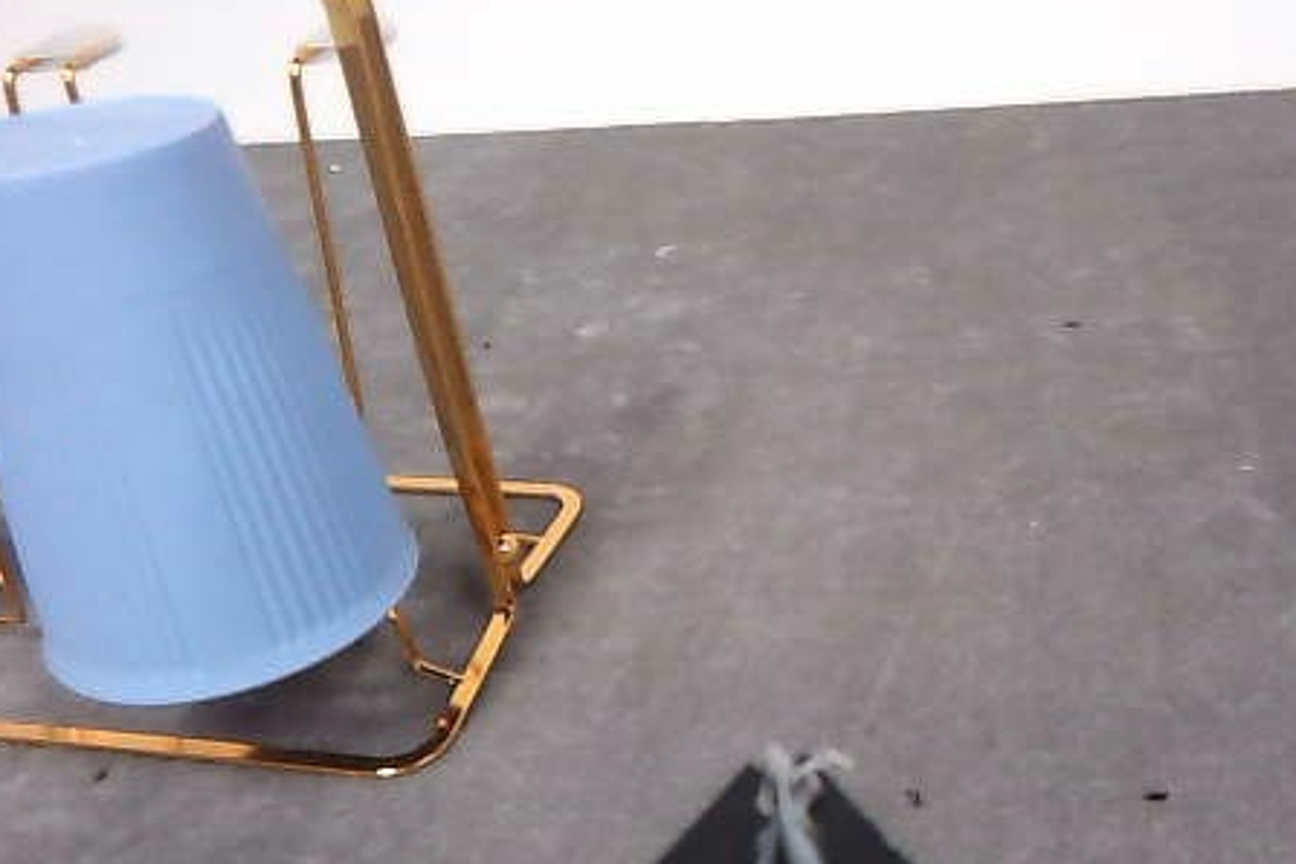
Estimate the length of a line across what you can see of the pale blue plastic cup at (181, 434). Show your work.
Actual size ≈ 12.1 cm
Edges: (85, 101), (255, 686)
Size in pixels = √((255 - 85)² + (686 - 101)²) = 609 px
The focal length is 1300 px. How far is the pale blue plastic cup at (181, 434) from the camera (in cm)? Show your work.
Depth = focal length · actual size / size in pixels = 1300 · 12.1 / 609 = 25.8 cm
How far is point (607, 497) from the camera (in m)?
0.404
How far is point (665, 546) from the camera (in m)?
0.380
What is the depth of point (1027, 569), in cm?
35.7
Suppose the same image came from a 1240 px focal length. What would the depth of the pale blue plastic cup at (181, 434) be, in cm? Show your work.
Depth = focal length · actual size / size in pixels = 1240 · 12.1 / 609 = 24.6 cm
